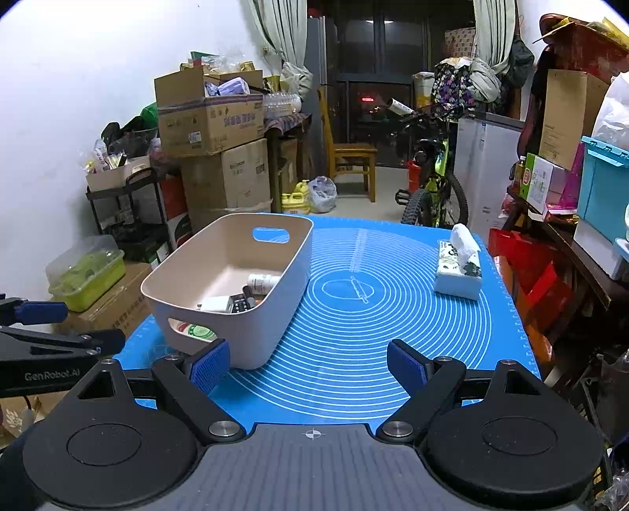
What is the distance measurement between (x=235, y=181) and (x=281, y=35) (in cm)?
137.1

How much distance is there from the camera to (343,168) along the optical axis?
103.29 inches

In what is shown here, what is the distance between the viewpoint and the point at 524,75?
1263 millimetres

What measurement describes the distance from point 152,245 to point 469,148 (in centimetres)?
187.0

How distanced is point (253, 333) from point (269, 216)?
0.29 m

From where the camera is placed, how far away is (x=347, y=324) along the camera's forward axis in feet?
1.57

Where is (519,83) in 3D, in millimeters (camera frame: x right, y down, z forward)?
(1499, -1400, 1361)

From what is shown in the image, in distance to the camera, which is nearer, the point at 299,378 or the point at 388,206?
the point at 299,378

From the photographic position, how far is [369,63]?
8.457ft

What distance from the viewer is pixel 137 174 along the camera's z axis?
1006 millimetres

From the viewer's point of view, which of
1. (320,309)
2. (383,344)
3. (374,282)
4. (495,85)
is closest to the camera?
(383,344)

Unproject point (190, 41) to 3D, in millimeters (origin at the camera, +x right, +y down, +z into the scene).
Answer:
(-843, -1643, 1426)

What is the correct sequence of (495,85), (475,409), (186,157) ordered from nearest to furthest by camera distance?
(475,409) < (186,157) < (495,85)

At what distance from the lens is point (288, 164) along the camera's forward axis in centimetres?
183.5

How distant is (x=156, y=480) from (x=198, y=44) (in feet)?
7.86

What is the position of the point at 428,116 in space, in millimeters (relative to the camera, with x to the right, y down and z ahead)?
(621, -853, 1308)

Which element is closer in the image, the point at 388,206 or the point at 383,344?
the point at 383,344

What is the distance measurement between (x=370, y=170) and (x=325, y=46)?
4.112 feet

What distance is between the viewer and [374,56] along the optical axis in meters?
2.52

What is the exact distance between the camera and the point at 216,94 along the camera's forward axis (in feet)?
3.48

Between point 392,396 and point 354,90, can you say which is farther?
point 354,90

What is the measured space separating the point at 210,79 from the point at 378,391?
53.83 inches

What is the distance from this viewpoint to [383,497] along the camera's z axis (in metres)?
0.04
